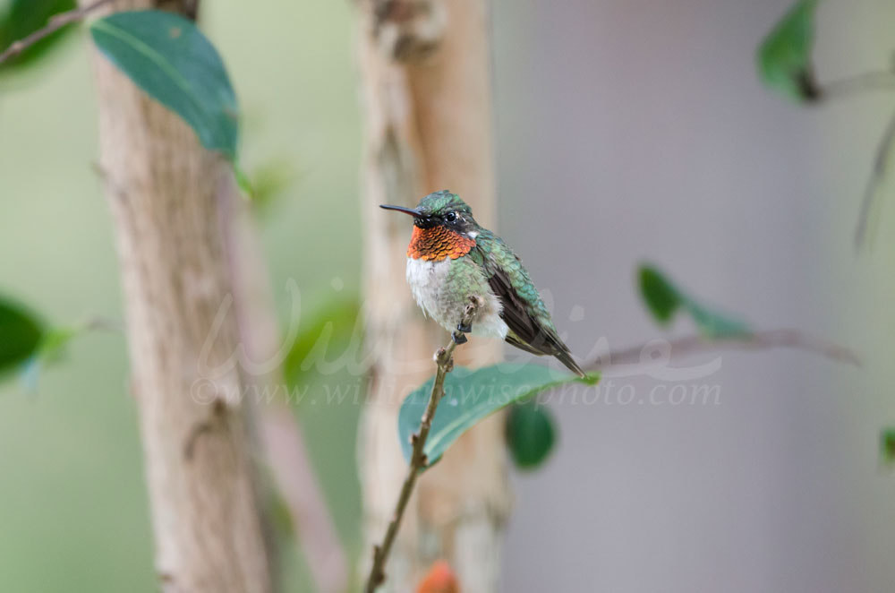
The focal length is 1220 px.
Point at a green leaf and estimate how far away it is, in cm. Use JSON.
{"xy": [473, 400], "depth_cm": 41.2}
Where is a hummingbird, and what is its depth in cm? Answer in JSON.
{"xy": [475, 274], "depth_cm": 34.4}
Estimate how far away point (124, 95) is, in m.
0.524
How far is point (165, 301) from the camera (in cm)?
53.5
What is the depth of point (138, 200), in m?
0.528
